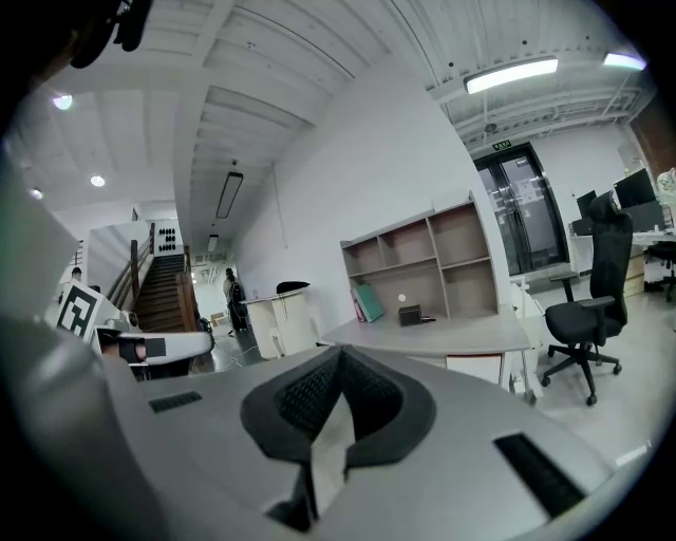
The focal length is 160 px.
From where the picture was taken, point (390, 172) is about 37.8 inches away.
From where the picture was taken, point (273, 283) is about 91.2 inches away.
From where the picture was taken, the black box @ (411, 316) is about 31.2 inches away.
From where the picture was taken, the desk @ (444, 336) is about 22.9 inches away.
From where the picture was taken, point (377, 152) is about 39.1 inches away.
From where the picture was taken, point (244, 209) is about 116.4 inches away.
